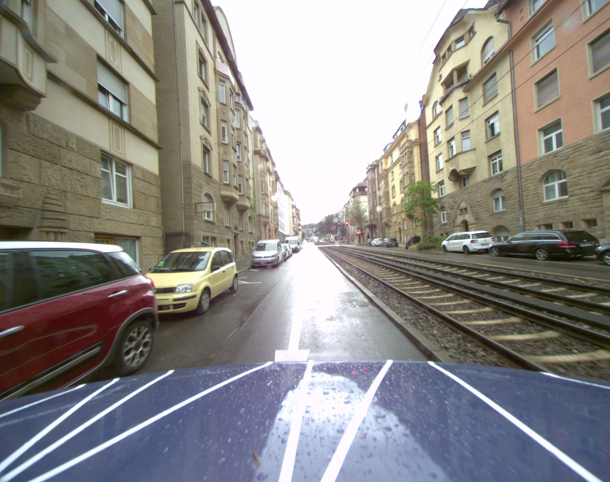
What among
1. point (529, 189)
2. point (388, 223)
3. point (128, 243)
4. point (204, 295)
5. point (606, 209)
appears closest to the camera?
point (204, 295)

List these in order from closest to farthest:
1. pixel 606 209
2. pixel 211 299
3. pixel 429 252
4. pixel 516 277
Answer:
pixel 211 299
pixel 516 277
pixel 606 209
pixel 429 252

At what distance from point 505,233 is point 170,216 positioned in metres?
25.7

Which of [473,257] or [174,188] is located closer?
[174,188]

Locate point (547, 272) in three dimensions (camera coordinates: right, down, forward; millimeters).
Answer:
(9671, 1254, 8990)

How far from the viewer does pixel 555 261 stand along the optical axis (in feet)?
38.2

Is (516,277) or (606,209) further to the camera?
(606,209)

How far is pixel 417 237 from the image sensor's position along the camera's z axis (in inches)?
1327

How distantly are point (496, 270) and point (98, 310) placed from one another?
12155mm

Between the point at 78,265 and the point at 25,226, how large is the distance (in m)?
5.44

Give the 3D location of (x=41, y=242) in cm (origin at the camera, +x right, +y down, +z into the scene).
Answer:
(-663, 5, 606)

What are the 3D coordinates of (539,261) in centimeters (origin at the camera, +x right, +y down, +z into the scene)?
(1180, 105, 1137)

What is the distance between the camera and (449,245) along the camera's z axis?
18893 millimetres

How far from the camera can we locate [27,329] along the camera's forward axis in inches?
76.7

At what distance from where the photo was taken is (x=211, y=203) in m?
16.9

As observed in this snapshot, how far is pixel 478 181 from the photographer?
71.7 ft

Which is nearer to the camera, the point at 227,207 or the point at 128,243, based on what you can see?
the point at 128,243

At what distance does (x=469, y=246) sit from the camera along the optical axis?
16425mm

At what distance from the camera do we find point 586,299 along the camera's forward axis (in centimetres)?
550

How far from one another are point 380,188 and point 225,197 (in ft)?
141

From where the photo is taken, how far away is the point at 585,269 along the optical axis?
938cm

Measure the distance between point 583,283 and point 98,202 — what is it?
48.7ft

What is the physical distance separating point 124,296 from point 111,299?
0.21 m
